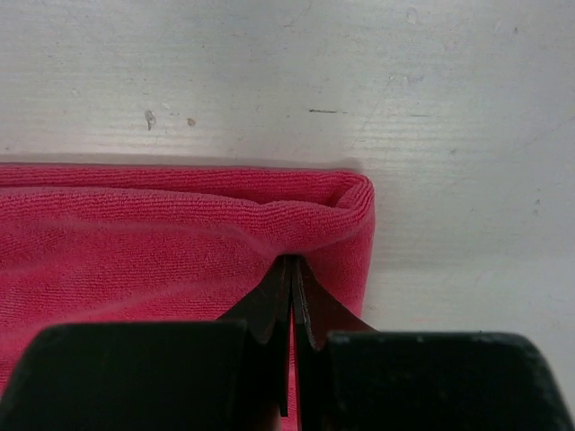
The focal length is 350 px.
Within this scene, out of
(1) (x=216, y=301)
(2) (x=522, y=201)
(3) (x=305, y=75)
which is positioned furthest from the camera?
(1) (x=216, y=301)

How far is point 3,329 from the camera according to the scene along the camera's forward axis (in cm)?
16.7

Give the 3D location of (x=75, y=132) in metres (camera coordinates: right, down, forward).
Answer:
(-0.083, -0.034, 0.132)

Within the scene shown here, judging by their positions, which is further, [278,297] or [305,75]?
[305,75]

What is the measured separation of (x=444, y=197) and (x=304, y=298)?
0.08 meters

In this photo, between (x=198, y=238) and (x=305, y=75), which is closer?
(x=305, y=75)

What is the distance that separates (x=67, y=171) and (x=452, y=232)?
6.28 inches

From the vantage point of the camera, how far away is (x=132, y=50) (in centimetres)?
11.8

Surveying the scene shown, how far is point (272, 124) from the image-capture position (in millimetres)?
130

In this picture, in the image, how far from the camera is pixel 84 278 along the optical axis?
156 millimetres

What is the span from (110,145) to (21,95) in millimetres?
33

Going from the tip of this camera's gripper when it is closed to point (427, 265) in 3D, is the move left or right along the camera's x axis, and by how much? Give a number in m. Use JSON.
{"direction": "right", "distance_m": 0.062}

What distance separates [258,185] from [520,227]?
0.11m

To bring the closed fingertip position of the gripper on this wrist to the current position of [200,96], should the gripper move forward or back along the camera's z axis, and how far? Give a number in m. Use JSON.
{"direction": "back", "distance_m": 0.024}

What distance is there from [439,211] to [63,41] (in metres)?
0.15

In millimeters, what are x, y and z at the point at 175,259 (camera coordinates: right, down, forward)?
(-52, 17, 153)

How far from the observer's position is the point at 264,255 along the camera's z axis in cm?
15.1

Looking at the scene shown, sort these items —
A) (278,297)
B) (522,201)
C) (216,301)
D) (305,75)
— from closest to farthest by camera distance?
(278,297), (305,75), (522,201), (216,301)

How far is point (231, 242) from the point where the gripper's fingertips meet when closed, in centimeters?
2.7

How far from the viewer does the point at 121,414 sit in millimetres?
29

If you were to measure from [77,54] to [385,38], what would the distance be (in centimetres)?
10.4

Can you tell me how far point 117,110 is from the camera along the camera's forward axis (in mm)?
128

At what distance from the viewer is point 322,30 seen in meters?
0.11

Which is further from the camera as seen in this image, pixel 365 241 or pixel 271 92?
pixel 365 241

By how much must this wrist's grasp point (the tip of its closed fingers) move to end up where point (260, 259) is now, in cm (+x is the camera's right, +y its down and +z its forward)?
(-1.3, -0.1, 0.4)

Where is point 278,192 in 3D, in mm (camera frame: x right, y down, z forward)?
(-7, -11, 140)

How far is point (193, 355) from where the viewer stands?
0.03 metres
